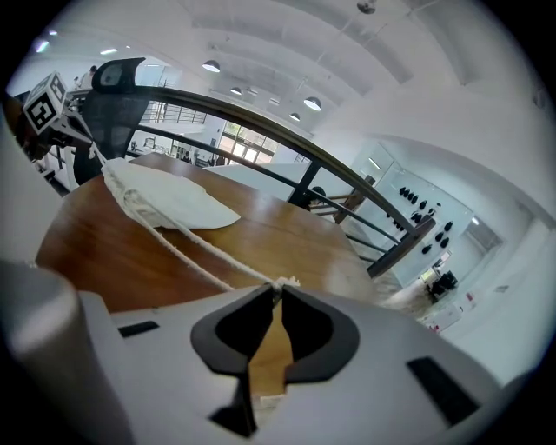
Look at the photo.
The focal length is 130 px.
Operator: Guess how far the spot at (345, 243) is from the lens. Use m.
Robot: 0.56m.
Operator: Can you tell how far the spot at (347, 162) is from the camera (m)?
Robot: 3.31m.
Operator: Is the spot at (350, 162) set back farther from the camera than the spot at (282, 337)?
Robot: Yes.
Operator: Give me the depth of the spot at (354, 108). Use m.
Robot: 3.22m.
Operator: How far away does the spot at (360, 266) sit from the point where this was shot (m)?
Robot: 0.47m.
